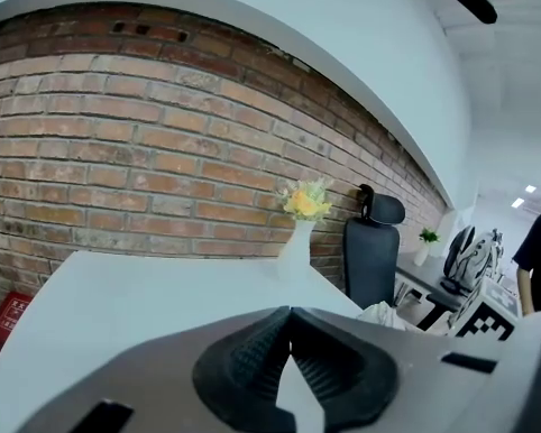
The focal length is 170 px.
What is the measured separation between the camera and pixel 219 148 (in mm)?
455

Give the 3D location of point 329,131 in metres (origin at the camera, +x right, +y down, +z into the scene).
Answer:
(0.217, -0.324, 0.581)

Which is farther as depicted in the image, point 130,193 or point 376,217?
point 376,217

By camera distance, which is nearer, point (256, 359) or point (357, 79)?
point (256, 359)

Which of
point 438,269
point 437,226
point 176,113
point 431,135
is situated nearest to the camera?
point 176,113

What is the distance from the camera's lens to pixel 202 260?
20.22 inches

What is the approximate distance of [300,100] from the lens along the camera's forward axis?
500 mm

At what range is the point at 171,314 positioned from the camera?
288 mm

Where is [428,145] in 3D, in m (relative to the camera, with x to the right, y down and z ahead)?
(0.909, -0.434, 0.712)

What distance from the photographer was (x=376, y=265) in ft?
2.208

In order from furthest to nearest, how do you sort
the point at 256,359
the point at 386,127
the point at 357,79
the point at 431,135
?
the point at 431,135 > the point at 386,127 > the point at 357,79 > the point at 256,359

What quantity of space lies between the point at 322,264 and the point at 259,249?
14.24 inches

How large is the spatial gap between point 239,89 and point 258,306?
1.914 feet

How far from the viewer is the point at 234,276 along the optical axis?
475mm

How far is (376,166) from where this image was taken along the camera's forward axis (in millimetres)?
753

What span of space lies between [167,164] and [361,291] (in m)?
0.816

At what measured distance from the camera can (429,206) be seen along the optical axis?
1.307 m

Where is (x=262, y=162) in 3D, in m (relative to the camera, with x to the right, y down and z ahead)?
(-0.028, -0.170, 0.517)

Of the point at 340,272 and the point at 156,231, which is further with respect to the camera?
the point at 340,272

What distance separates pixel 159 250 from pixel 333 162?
2.249ft

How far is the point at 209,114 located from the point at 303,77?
0.339 m

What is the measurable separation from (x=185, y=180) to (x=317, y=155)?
446 millimetres

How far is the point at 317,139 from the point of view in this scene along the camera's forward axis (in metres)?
0.570
